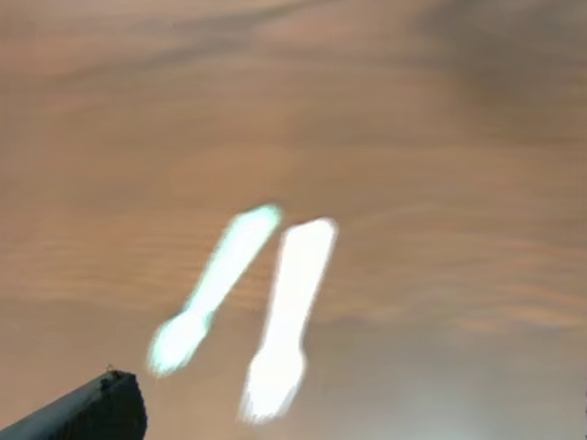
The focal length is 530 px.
Question: Give me the depth of pixel 573,28. Tell me briefly.
Answer: It's 15.1in away.

Question: Quick one: pixel 299,10 or pixel 423,395, which is farther out from the camera? Tell me briefly.
Answer: Pixel 299,10.

Question: Now find how far pixel 423,395 is from pixel 108,218. Tell me briefly.
Answer: The distance is about 12.8in.

Question: Pixel 76,249 is how far from the camera? Tell me briefly.
Answer: I'd estimate 20.4in.

Question: How far is pixel 108,218 from where the picture was taken? Tell me briefly.
Answer: That's 20.1in.

